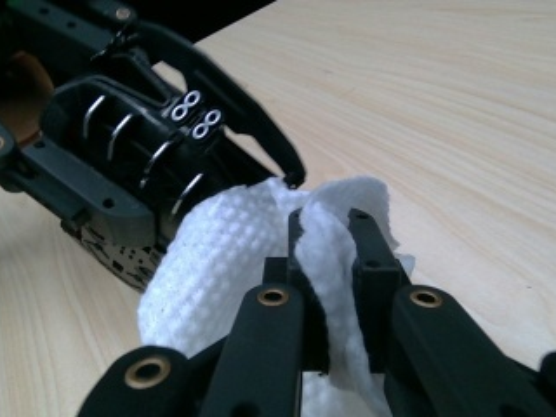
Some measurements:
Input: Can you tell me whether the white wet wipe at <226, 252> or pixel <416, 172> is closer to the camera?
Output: white wet wipe at <226, 252>
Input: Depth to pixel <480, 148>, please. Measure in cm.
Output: 22.4
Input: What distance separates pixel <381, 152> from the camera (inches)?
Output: 9.7
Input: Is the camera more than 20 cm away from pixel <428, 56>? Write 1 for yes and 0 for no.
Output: 1
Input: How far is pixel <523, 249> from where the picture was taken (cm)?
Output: 17.2
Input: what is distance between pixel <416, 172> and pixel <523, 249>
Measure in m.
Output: 0.074
